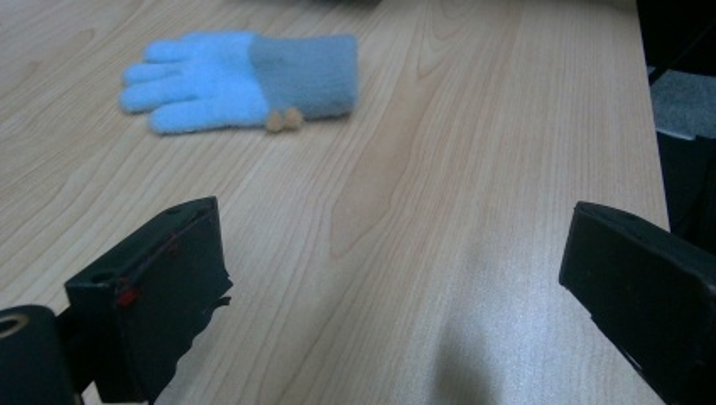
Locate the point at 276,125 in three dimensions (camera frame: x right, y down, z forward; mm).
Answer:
(-42, -39, 187)

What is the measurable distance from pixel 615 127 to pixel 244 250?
0.199 m

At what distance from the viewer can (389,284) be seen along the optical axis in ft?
0.457

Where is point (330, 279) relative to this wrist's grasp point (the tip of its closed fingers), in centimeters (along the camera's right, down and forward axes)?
(-2.0, 2.2, 2.7)

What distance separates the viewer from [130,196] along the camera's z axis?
16.3cm

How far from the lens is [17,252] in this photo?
14.6 centimetres

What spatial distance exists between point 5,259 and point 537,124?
249 millimetres

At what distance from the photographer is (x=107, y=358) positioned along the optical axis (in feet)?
0.197

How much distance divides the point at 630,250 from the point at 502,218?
0.087 m

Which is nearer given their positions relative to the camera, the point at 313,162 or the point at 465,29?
the point at 313,162

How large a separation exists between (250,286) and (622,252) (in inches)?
4.57

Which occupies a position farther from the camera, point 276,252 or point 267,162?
point 267,162

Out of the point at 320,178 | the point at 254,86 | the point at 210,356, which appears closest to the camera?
the point at 210,356

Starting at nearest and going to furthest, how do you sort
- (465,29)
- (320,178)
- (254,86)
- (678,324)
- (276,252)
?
1. (678,324)
2. (276,252)
3. (320,178)
4. (254,86)
5. (465,29)

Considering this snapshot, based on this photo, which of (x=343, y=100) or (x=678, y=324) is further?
(x=343, y=100)

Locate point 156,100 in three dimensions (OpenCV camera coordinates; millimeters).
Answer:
(-108, -55, 194)

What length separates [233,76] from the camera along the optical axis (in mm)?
198

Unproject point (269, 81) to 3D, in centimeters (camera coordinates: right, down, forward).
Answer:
(-4.7, -6.4, 19.2)

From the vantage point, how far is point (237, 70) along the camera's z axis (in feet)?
0.654

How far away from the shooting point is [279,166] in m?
0.175

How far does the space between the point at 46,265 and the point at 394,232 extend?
138mm

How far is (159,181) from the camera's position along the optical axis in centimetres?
16.8

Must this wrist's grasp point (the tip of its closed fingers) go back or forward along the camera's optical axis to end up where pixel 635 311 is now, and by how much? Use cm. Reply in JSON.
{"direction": "back", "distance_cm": 4.2}

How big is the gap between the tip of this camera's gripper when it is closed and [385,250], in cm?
3.6

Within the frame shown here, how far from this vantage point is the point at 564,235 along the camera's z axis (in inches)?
6.04

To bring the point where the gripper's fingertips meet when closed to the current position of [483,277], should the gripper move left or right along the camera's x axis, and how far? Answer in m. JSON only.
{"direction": "right", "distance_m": 0.039}

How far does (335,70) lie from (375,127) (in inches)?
1.41
